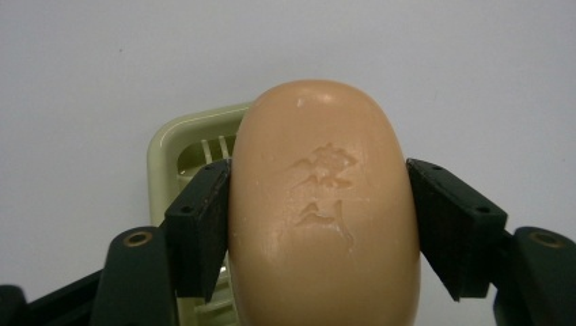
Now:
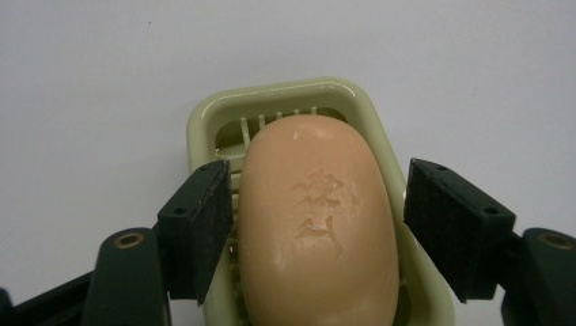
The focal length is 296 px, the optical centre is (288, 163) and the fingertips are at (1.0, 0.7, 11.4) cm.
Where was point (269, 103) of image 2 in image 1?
[227, 125]
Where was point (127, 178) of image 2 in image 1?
[99, 201]
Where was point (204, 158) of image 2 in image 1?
[165, 182]
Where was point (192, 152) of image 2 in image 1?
[152, 178]
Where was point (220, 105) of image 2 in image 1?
[178, 129]
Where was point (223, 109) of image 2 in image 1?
[182, 133]
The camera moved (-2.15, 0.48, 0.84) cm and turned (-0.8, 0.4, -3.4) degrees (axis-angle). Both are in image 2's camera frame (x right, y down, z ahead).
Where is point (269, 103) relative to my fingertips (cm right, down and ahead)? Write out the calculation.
Match in image 1: (227, 125)
Lens distortion: small
With the camera's turn undone = (227, 125) rotated by (0.8, -0.4, 3.4) degrees = (227, 117)
Shift in x = 227 - 269 = -42 px
Pixels from centre = 227 - 288 = -61 px
Depth = (focal length * move right - pixels from centre * move ahead) / shift = (296 * (-2.15) - (-61) * 0.84) / (-42) = (-636.4 - (-51.24)) / (-42) = -585.16 / (-42) = 13.9 cm
Right of the camera = (x - centre x) * depth / focal length = (269 - 288) * 13.9 / 296 = -0.9 cm
Down from the camera = (y - centre y) * depth / focal length = (103 - 163) * 13.9 / 296 = -2.8 cm
Offset = (right, down, depth) - fingertips = (-0.9, -2.8, 13.9) - (1.0, 0.7, 11.4) = (-1.9, -3.5, 2.5) cm
Between the fingers? no
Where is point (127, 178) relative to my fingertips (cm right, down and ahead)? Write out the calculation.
Match in image 1: (99, 201)
Lens distortion: small
With the camera's turn undone = (99, 201) rotated by (0.8, -0.4, 3.4) degrees = (95, 186)
Shift in x = 95 - 127 = -32 px
Pixels from centre = 95 - 288 = -193 px
Depth = (focal length * move right - pixels from centre * move ahead) / shift = (296 * (-2.15) - (-193) * 0.84) / (-32) = (-636.4 - (-162.12)) / (-32) = -474.28 / (-32) = 14.8 cm
Right of the camera = (x - centre x) * depth / focal length = (127 - 288) * 14.8 / 296 = -8.1 cm
Down from the camera = (y - centre y) * depth / focal length = (178 - 163) * 14.8 / 296 = 0.8 cm
Offset = (right, down, depth) - fingertips = (-8.1, 0.8, 14.8) - (1.0, 0.7, 11.4) = (-9.1, 0.1, 3.4) cm
Between the fingers? no
